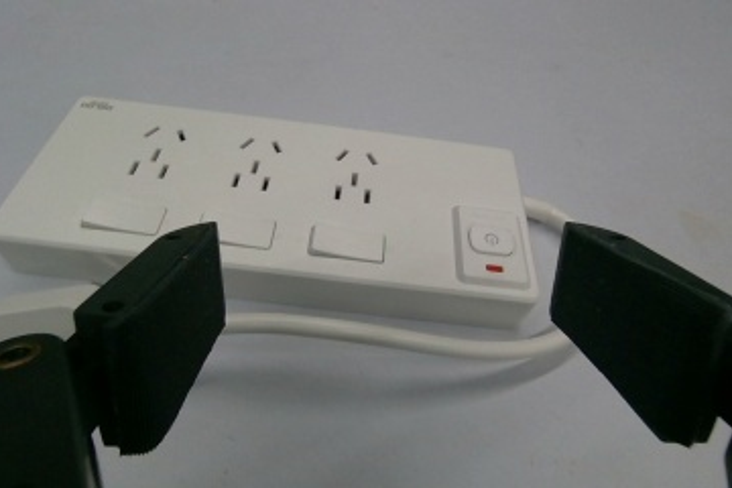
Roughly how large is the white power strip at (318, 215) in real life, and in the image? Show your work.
True span ≈ 21.2 cm
Edges: (18, 181), (527, 240)
Span in pixels = sqrt((527 - 18)^2 + (240 - 181)^2) = 512 px
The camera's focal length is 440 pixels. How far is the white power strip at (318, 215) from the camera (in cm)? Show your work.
Distance = focal length * true span / span in pixels = 440 * 21.2 / 512 = 18.2 cm
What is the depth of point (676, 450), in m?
0.17
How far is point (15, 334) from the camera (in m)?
0.14
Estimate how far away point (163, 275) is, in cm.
7.9
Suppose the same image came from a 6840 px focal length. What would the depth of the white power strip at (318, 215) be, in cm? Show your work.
Distance = focal length * true span / span in pixels = 6840 * 21.2 / 512 = 283.2 cm
